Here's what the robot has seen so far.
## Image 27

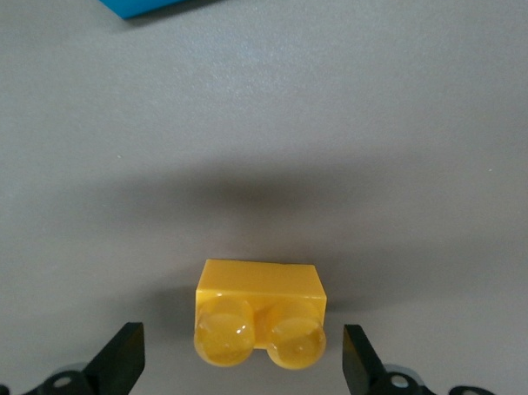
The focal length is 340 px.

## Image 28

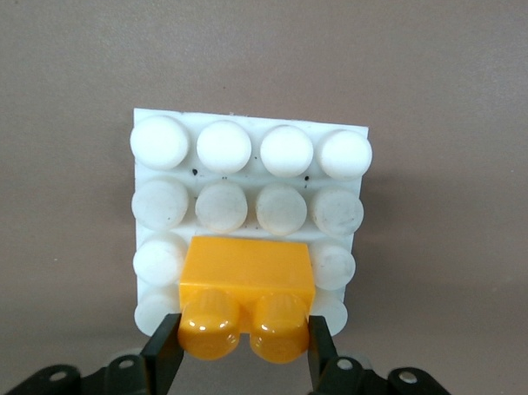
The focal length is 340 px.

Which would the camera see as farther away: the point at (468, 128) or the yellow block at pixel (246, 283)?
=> the point at (468, 128)
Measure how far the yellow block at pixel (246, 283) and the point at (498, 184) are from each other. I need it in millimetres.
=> 178 mm
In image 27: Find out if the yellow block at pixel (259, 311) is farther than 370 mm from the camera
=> no
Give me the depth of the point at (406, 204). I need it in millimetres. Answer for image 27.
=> 190 mm
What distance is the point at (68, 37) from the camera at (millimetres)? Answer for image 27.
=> 162 mm
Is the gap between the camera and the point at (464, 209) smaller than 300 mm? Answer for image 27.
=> yes
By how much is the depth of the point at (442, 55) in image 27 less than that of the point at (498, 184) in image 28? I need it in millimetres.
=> 43 mm
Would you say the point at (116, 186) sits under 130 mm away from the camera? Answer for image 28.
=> no
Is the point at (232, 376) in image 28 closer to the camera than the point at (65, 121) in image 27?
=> no
